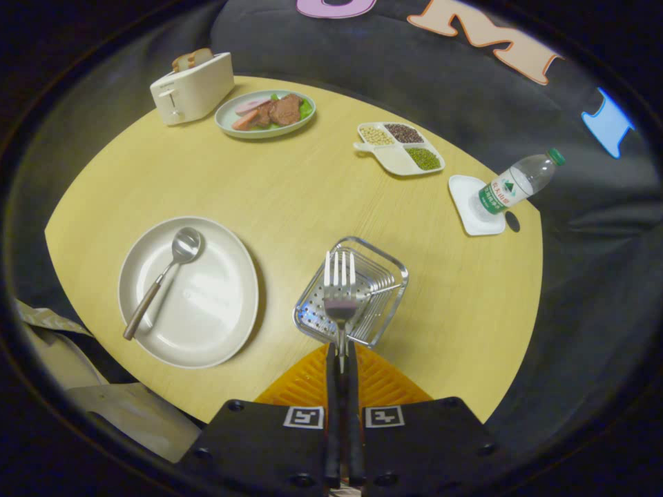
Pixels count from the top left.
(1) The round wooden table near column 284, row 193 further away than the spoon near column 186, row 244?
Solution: yes
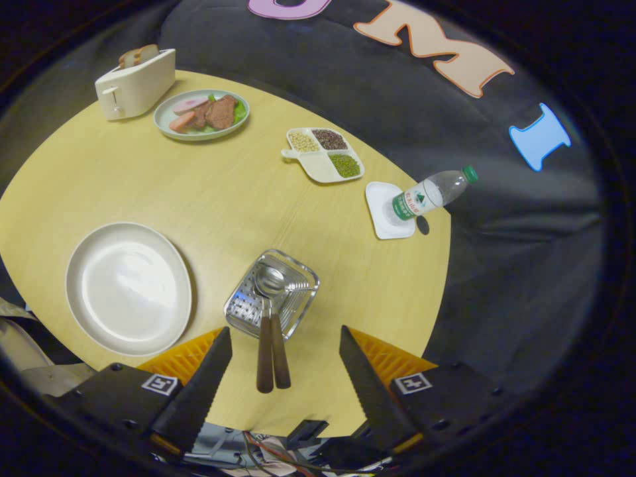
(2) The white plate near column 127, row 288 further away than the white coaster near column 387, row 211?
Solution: no
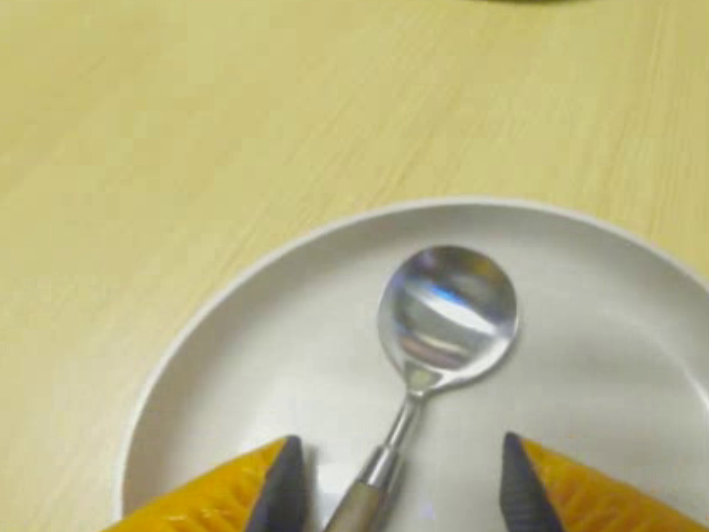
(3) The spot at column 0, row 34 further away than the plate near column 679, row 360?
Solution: yes
